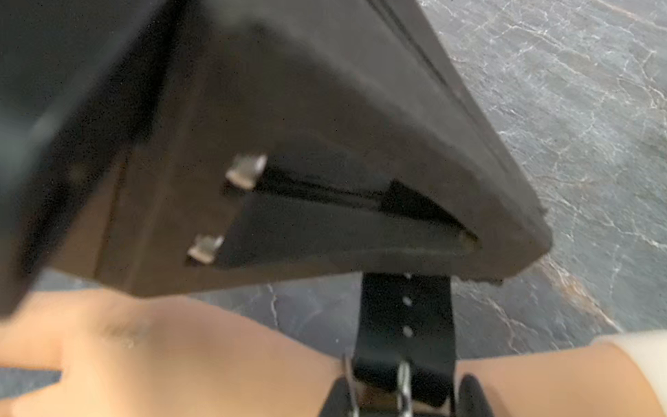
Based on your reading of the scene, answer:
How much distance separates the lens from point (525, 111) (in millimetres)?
238

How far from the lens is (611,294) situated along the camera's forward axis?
171 mm

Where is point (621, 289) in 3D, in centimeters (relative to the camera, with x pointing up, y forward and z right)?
(-3.0, 17.2, 11.4)

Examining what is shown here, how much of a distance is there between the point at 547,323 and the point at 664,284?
56 millimetres

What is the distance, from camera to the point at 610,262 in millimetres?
180

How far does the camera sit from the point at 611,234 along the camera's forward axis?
0.617 ft

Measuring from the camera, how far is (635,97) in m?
0.247

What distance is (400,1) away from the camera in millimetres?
69

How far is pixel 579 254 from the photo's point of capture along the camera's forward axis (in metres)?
0.183

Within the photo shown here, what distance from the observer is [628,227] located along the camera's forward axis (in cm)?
19.1

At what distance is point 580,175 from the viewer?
20.9 centimetres

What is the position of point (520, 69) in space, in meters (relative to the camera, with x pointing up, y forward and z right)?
(0.079, 0.262, 0.114)

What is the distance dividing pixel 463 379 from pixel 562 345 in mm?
88

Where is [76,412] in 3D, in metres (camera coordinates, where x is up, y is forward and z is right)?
(-0.041, 0.119, -0.056)
